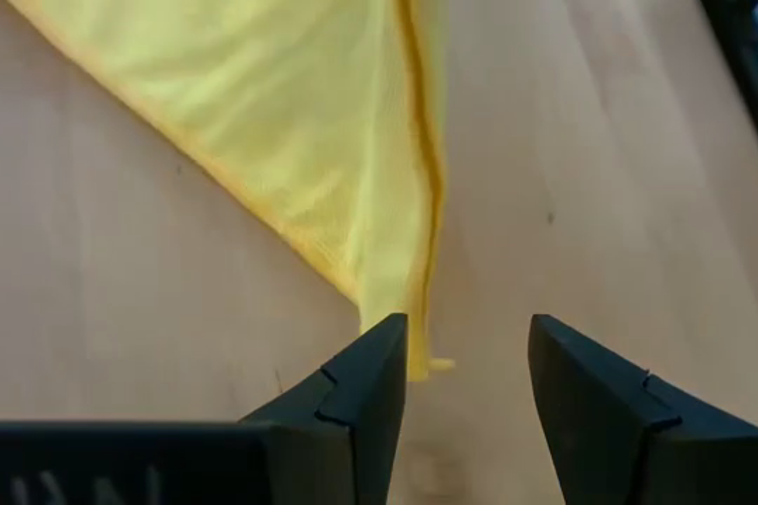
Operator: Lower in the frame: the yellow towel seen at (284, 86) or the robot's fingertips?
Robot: In the frame, the robot's fingertips appear lower than the yellow towel seen at (284, 86).
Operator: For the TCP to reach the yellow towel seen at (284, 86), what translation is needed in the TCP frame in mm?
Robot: 75 mm to the left, 58 mm up and 115 mm forward to reach the yellow towel seen at (284, 86).
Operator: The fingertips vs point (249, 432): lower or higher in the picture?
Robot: The fingertips are higher in the picture.
